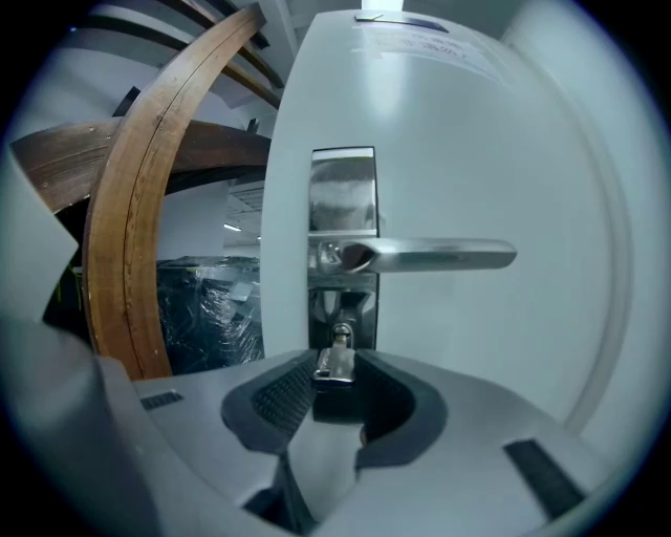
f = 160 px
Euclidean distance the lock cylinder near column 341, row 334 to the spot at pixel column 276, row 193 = 16 cm
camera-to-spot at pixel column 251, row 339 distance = 71 cm
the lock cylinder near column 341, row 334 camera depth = 14 cm
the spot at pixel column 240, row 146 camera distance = 61 cm
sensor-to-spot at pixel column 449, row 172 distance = 13 cm
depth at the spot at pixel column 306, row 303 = 15 cm
